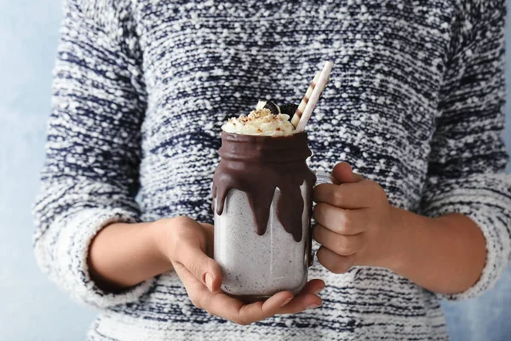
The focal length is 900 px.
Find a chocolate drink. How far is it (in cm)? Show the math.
Position in the image: (262, 213)
Endpoints: (261, 298), (264, 136)
Apparent size = √((264 − 261)² + (298 − 136)²) = 162 px
Actual size ≈ 13.3 cm
Distance = focal length × actual size / apparent size = 900 × 13.3 / 162 = 73.9 cm
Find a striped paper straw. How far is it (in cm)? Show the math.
Position in the image: (314, 96)
Endpoints: (297, 131), (330, 61)
Apparent size = √((330 − 297)² + (131 − 61)²) = 77 px
Actual size ≈ 6.3 cm
Distance = focal length × actual size / apparent size = 900 × 6.3 / 77 = 73.6 cm
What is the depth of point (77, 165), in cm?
97.5
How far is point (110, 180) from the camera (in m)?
0.999
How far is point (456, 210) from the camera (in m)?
0.981
